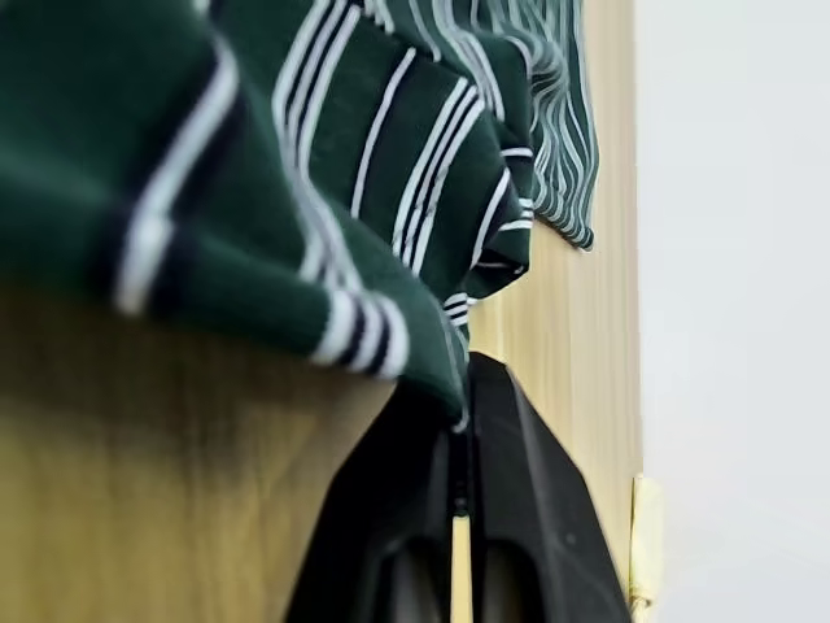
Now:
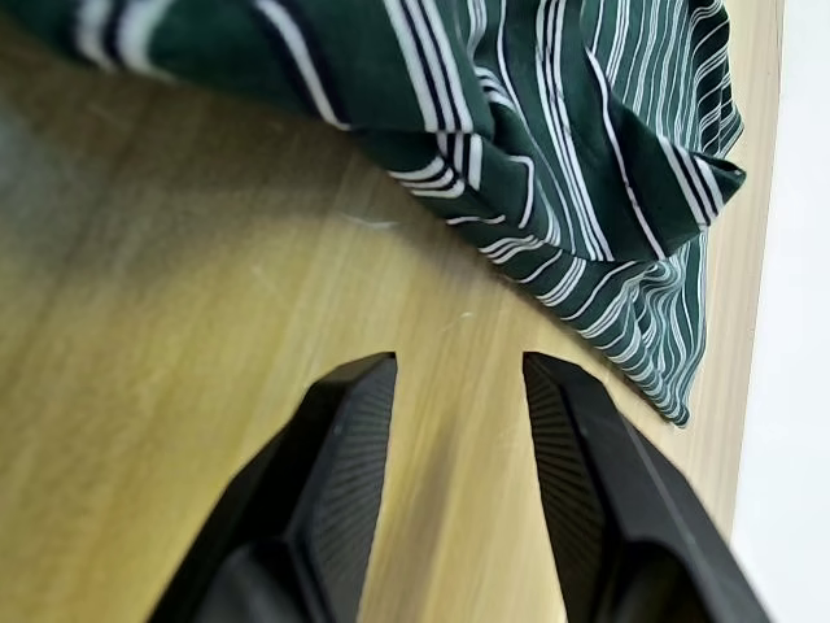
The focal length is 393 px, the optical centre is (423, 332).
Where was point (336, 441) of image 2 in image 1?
on the gripper
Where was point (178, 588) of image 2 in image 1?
on the gripper
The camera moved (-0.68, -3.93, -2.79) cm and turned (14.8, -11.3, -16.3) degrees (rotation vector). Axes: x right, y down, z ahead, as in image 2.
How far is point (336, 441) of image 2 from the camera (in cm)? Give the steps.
Same point in image 1: it moves with the camera, so can't triangulate
Depth ≈ 6.4 cm
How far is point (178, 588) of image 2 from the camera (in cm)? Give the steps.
Same point in image 1: it moves with the camera, so can't triangulate
Depth ≈ 4.8 cm
